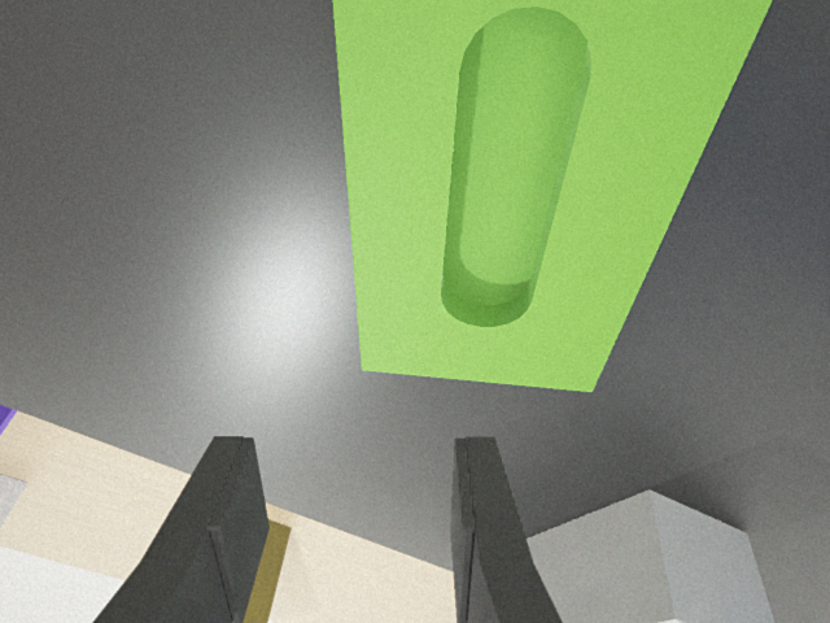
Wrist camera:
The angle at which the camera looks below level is 43 degrees.
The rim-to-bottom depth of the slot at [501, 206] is 1.3 cm.
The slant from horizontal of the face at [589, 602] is 90 degrees.
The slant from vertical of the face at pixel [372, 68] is 90 degrees.
